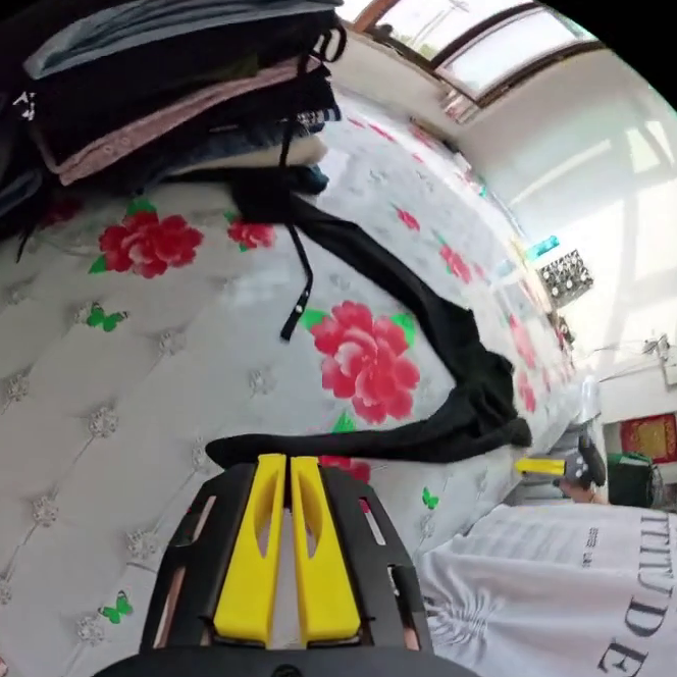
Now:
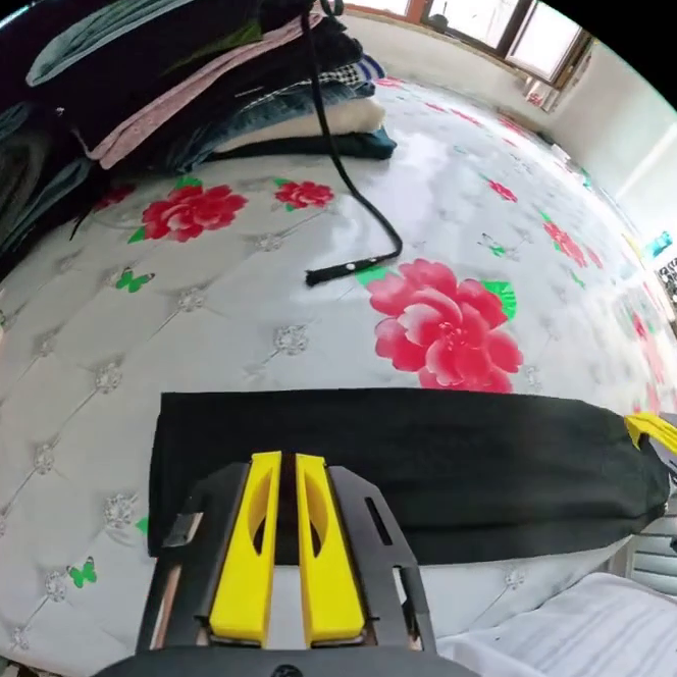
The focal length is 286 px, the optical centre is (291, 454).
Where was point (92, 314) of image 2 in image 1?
[65, 354]
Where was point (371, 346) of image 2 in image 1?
[318, 380]
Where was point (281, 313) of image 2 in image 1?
[252, 356]
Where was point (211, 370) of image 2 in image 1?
[203, 410]
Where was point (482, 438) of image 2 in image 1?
[397, 439]
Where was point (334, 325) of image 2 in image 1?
[292, 366]
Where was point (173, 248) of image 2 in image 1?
[141, 284]
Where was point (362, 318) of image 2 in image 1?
[310, 358]
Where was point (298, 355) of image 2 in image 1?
[269, 394]
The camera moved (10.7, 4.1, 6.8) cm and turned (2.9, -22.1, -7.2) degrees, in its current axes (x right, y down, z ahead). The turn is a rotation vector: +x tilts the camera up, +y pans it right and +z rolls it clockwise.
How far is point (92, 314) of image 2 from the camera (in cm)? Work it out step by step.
Same point in image 1: (65, 354)
Lens distortion: too large to triangulate
Estimated depth ≈ 26.2 cm
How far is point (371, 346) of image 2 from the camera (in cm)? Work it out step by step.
Same point in image 1: (318, 380)
Lens distortion: too large to triangulate
Estimated depth ≈ 26.3 cm
